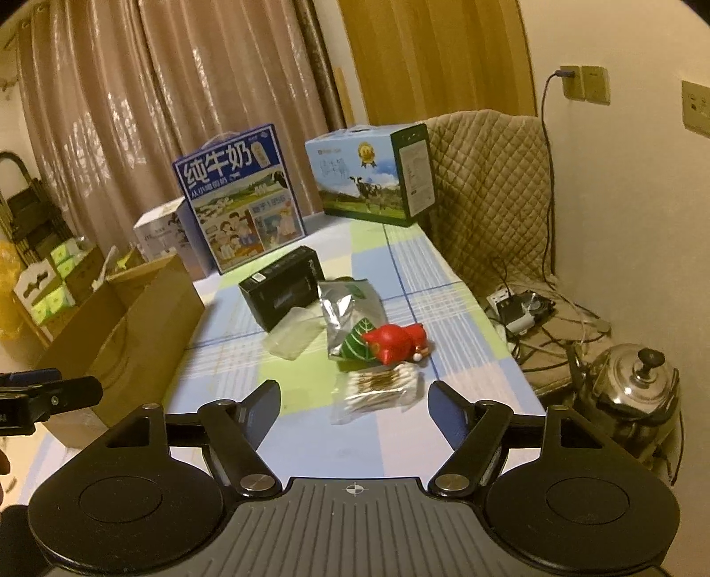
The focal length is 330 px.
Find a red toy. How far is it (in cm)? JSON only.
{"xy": [393, 343], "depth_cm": 35.8}
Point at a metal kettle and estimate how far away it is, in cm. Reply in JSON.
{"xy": [627, 391], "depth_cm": 41.0}
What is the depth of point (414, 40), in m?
0.626
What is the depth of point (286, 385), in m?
0.408
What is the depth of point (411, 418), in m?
0.326
